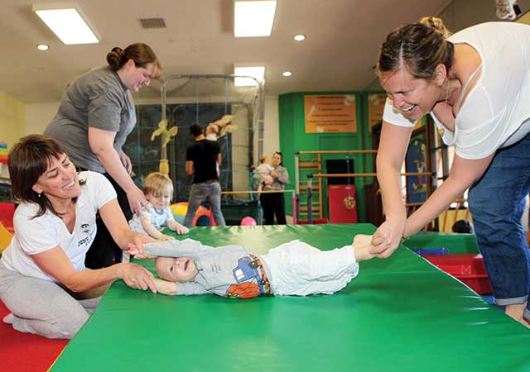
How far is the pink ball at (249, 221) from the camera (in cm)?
628.7
